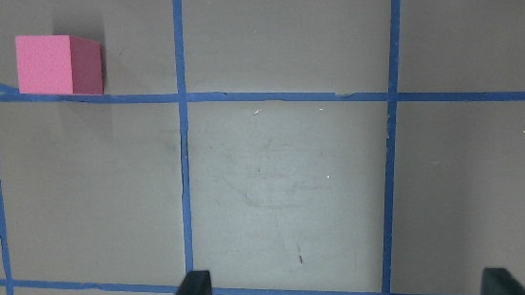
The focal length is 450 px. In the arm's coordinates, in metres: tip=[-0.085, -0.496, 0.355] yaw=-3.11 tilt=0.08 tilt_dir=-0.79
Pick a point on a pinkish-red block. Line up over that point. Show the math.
Pinkish-red block: pixel (55, 64)
Going straight down, the gripper lands at: (348, 156)
Error right in the picture ≈ -0.302 m
Error up in the picture ≈ 0.106 m
Picture right, in the arm's axes = (cos(yaw), sin(yaw)) = (cos(-3.11), sin(-3.11)) = (-1.000, -0.032)
Picture up, in the arm's axes = (-sin(yaw), cos(yaw)) = (0.032, -1.000)
Move = error right * picture right + error up * picture up = -0.302 * (-1.000, -0.032) + 0.106 * (0.032, -1.000) = (0.305, -0.096) m
New position = tip + move = (-0.085, -0.496) + (0.305, -0.096) = (0.220, -0.592) m
Length of the move = sqrt(0.305^2 + (-0.096)^2) = 0.320 m
Lined up before the move (within 0.02 m)? 0.320 >= 0.02, so no
